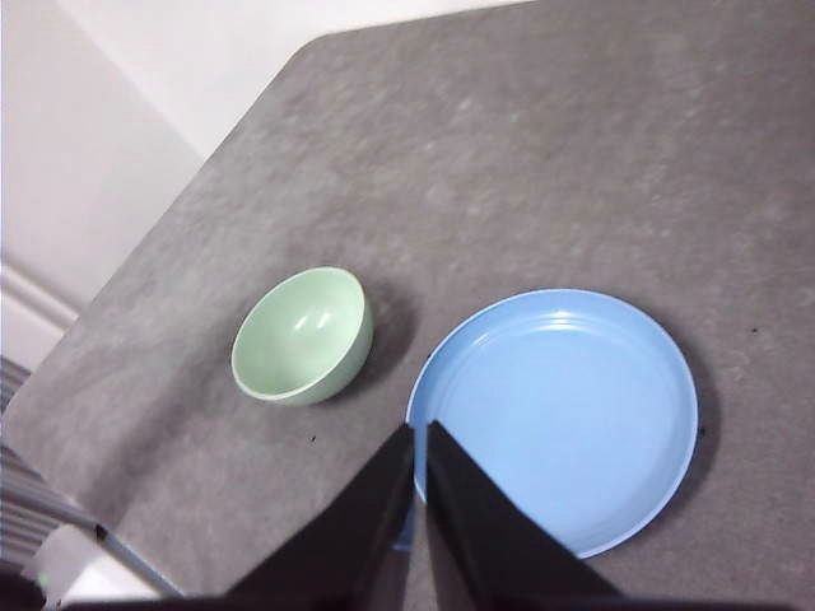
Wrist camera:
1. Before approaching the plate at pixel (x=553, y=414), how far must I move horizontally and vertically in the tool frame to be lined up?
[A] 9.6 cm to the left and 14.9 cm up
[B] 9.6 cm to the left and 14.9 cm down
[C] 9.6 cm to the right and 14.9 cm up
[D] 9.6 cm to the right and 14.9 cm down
D
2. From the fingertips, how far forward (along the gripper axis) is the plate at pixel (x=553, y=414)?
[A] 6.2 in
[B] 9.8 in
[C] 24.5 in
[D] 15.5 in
B
